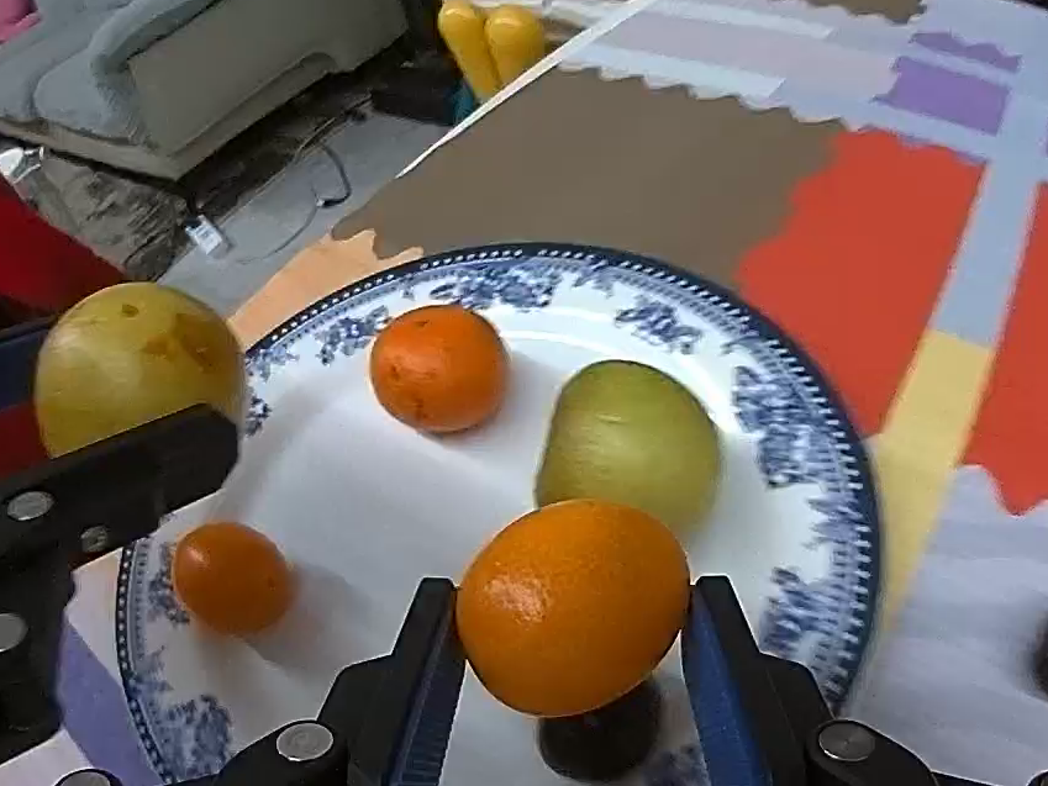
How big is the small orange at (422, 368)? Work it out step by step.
True size ≈ 3.9 cm
Edge pixels: (369, 368), (506, 368)
Size in pixels = 506 − 369 = 137 px
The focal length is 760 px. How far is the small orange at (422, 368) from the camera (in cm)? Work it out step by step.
Distance from the camera = focal length × true size ÷ size in pixels = 760 × 3.9 ÷ 137 = 21.6 cm
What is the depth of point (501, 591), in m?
0.10
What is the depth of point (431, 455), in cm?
22.4
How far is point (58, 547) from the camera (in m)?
0.10
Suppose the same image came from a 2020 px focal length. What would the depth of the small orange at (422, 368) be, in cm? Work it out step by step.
Distance from the camera = focal length × true size ÷ size in pixels = 2020 × 3.9 ÷ 137 = 57.5 cm
